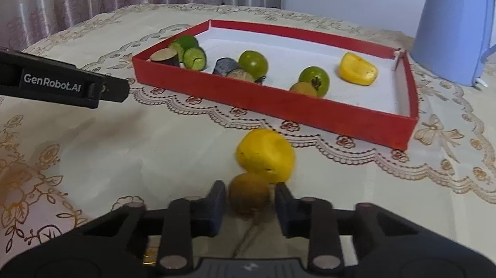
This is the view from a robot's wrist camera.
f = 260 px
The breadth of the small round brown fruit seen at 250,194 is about 23 mm.
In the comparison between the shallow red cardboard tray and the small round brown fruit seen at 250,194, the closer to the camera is the small round brown fruit.
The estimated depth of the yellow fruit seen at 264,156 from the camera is 175 mm.
